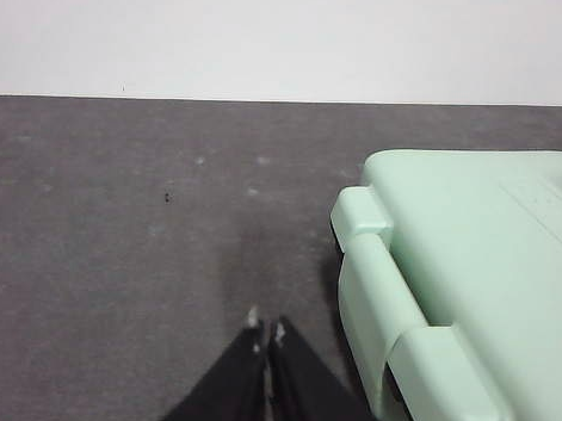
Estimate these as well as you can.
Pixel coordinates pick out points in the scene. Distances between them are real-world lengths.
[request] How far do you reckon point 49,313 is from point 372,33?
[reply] 53.9 centimetres
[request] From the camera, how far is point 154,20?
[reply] 65.2 centimetres
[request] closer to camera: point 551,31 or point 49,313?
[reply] point 49,313
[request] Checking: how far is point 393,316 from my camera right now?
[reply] 23.6 centimetres
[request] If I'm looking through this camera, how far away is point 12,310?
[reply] 32.4 centimetres
